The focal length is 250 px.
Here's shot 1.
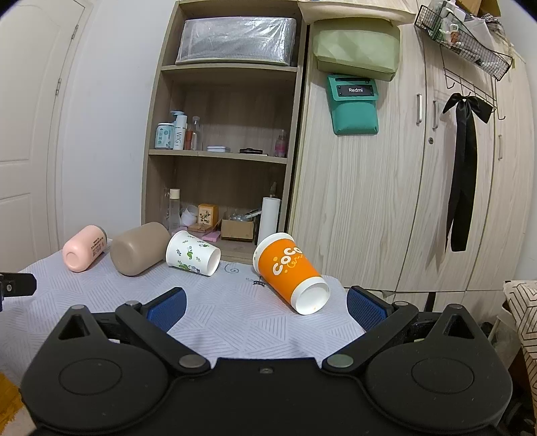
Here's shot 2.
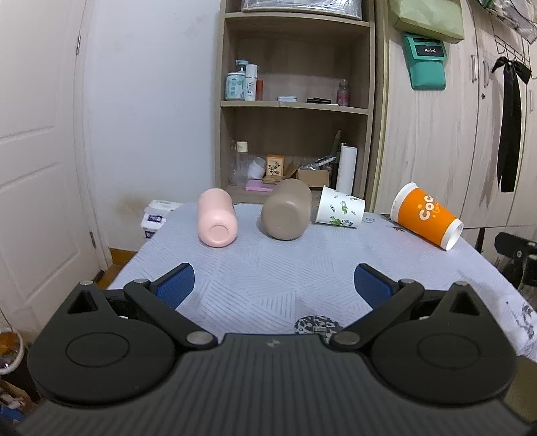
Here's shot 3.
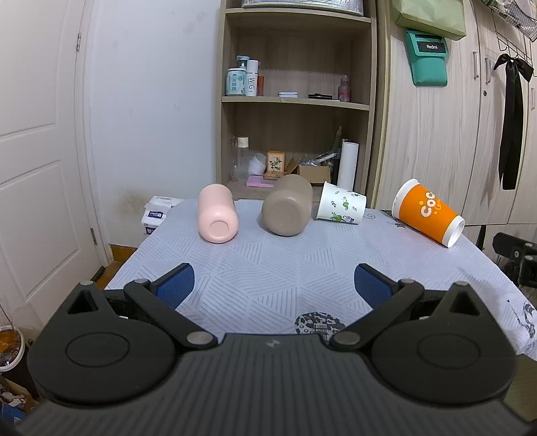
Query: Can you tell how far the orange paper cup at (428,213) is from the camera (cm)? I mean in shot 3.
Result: 38.1cm
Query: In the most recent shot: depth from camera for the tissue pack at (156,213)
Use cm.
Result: 92.5cm
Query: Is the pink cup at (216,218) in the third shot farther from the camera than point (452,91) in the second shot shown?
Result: No
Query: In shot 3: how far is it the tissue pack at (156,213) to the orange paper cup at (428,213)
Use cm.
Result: 91.5cm
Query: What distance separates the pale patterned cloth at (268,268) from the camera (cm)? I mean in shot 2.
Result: 32.0cm
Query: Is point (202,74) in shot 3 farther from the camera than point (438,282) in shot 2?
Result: Yes
